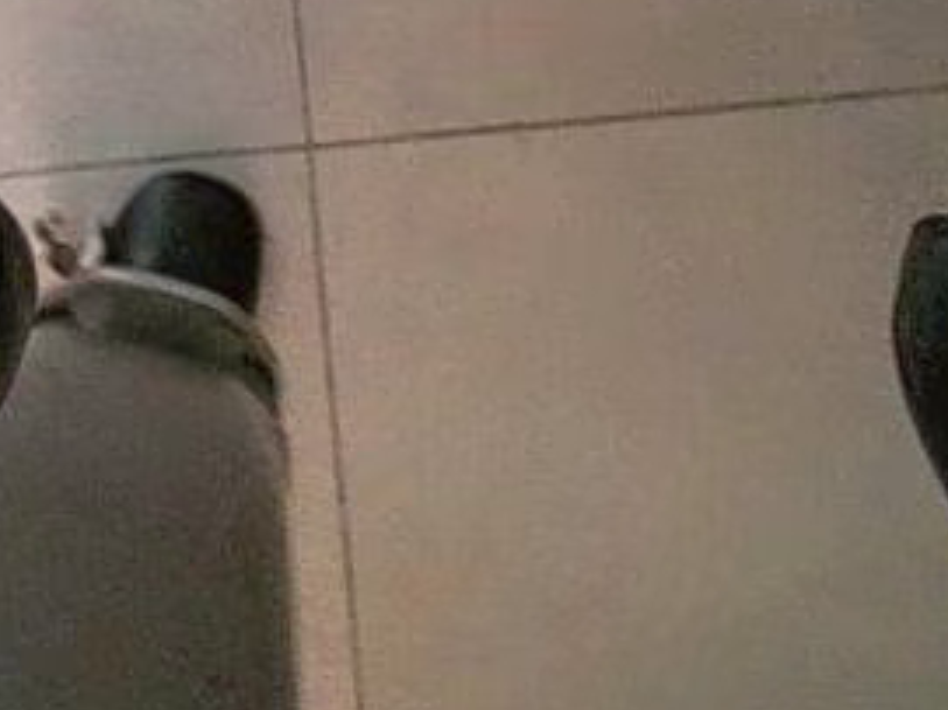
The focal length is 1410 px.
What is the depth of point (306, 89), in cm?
61.6
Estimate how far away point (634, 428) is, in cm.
62.6
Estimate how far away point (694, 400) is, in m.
0.625
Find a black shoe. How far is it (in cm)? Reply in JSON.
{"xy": [187, 225], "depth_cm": 59.1}
